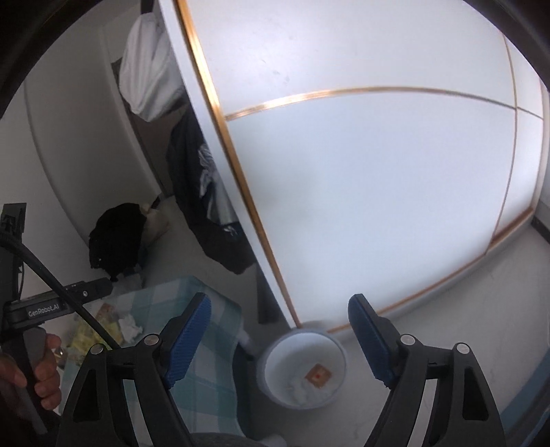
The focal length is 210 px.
**Question:** How far is the table tissue seen at (129, 325) away from the packet seen at (319, 377)?
**Answer:** I'd say 0.531 m.

**Question:** In terms of distance to the camera, which is greater: pixel (352, 369) or pixel (350, 142)?
**Answer:** I'd go with pixel (352, 369).

**Question:** Can you tell me whether the packet seen at (319, 377) or the bin seen at (268, 354) is closer to the camera?
**Answer:** The bin, by the look of it.

